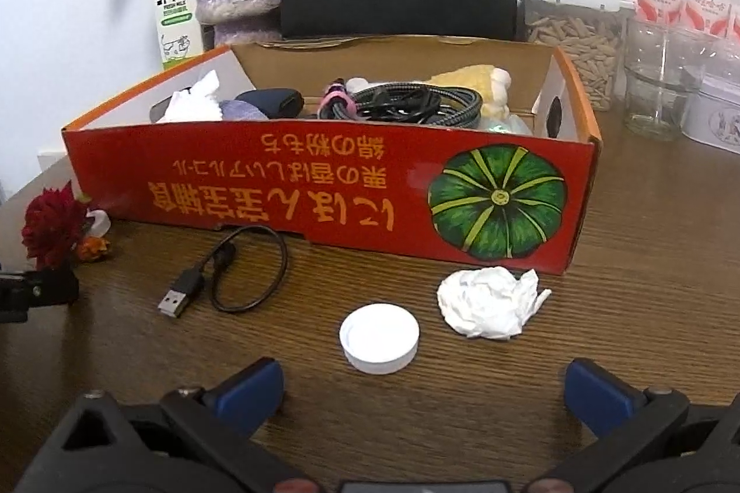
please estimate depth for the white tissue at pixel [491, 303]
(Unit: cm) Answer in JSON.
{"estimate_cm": 16.5}
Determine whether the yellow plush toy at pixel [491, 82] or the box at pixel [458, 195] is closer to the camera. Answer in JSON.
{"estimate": "box"}
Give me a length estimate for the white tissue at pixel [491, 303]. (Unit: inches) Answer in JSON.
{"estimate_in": 1.7}
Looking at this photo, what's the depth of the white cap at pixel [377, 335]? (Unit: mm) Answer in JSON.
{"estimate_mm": 162}
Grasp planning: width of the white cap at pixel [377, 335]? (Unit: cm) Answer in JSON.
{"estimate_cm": 3.0}
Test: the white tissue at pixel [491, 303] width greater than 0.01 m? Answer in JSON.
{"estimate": true}
